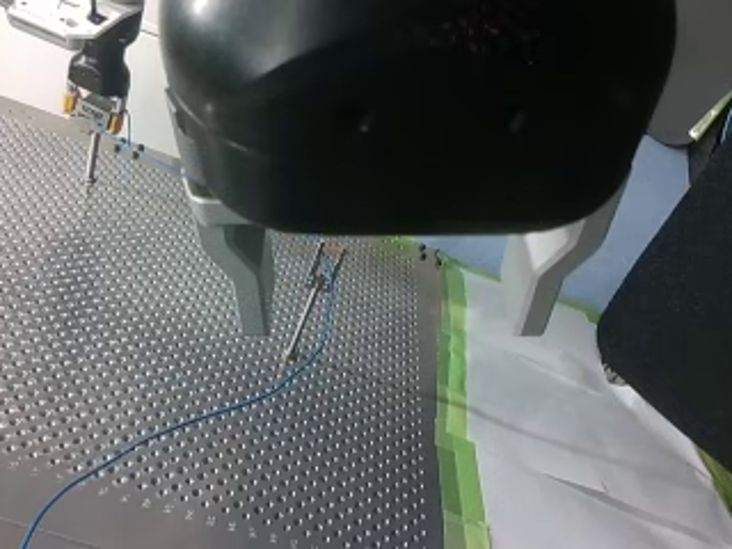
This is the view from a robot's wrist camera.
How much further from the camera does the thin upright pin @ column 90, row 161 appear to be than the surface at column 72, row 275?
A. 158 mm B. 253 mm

A.

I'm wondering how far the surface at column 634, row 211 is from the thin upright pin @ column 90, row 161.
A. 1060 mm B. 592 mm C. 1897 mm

A.

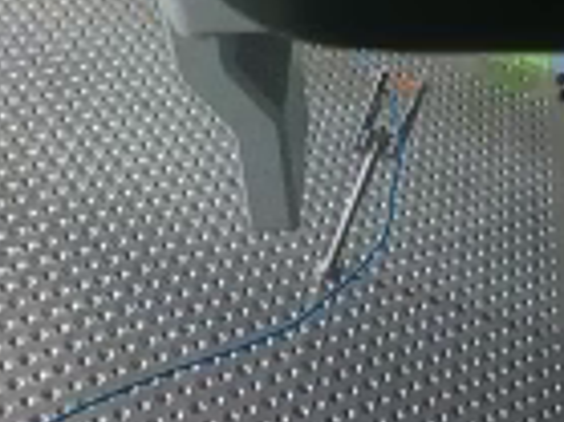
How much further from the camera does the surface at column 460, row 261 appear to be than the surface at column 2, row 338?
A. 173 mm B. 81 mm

A.

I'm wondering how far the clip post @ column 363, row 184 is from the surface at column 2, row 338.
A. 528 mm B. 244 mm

B.

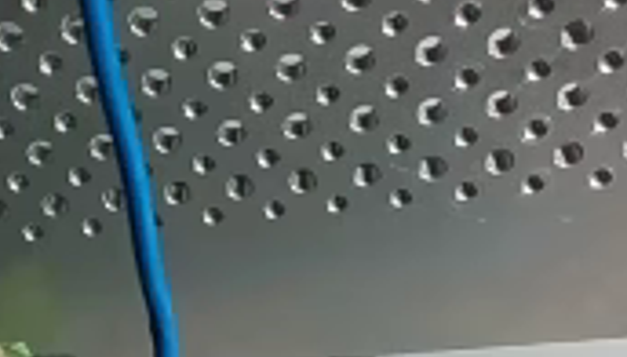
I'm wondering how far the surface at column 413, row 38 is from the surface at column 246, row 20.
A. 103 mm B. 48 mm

B.

